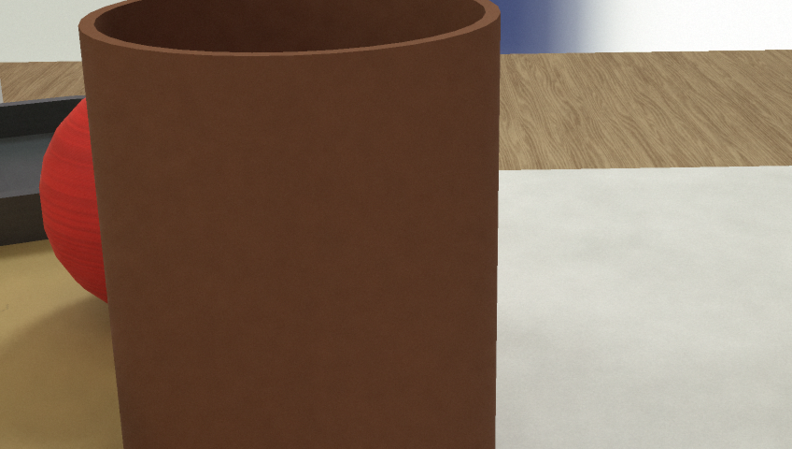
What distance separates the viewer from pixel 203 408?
0.770 feet

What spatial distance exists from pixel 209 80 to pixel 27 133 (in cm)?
38.7

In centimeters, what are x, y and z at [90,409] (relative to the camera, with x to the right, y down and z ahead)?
(-8.2, 4.9, 32.1)

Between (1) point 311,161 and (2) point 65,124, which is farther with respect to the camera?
(2) point 65,124

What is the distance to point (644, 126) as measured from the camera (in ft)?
12.412

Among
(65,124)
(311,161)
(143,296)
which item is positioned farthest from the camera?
(65,124)

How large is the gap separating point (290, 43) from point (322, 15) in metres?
0.010

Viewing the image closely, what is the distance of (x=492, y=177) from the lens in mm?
246

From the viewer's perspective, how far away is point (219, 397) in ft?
0.763

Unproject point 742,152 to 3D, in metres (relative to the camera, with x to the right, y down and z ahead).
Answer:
(1.011, -0.211, 3.506)

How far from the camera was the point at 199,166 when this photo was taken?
8.54 inches

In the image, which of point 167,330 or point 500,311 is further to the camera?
point 500,311

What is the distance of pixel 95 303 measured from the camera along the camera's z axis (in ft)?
1.274

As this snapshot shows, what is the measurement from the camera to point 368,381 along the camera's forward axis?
0.232 meters

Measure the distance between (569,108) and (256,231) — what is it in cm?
385.6

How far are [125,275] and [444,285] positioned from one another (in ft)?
0.207

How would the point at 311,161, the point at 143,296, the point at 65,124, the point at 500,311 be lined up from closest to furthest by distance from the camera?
1. the point at 311,161
2. the point at 143,296
3. the point at 65,124
4. the point at 500,311

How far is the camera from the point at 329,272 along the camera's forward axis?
0.222 m

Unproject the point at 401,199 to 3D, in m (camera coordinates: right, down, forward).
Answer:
(0.001, -0.005, 0.223)

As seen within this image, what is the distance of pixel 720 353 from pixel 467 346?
13.1 centimetres

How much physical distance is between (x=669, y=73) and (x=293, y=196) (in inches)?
173.94

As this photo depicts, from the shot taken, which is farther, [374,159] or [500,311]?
[500,311]

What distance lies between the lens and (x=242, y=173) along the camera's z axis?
21.5 cm
